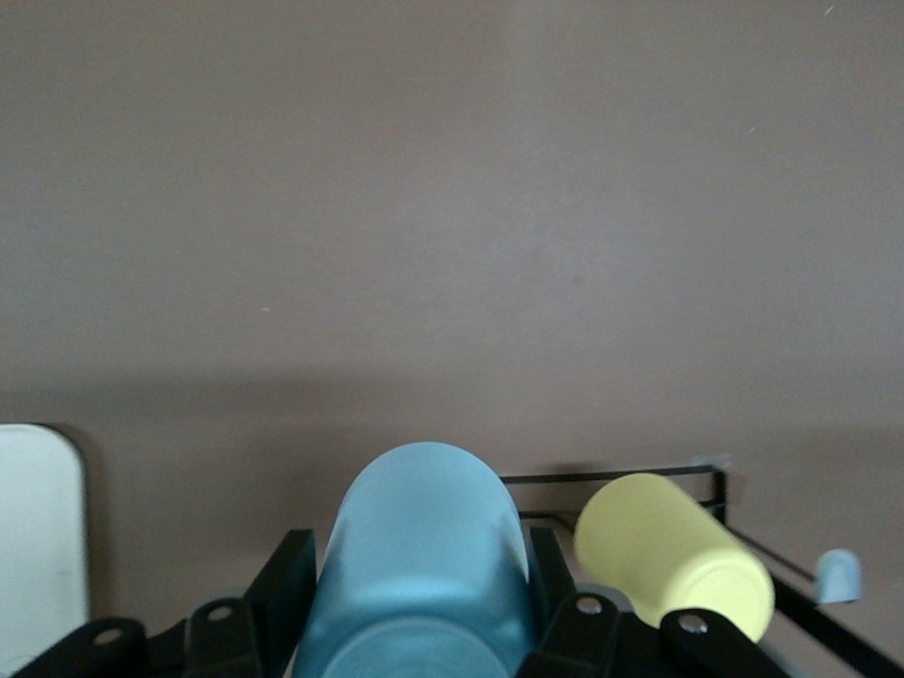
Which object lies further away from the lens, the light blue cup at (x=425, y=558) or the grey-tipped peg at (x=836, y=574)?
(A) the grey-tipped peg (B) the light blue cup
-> A
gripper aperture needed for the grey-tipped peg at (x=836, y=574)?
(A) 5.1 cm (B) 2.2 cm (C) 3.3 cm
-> B
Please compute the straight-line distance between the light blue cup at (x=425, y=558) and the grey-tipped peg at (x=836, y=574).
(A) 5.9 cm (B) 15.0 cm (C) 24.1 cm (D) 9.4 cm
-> C
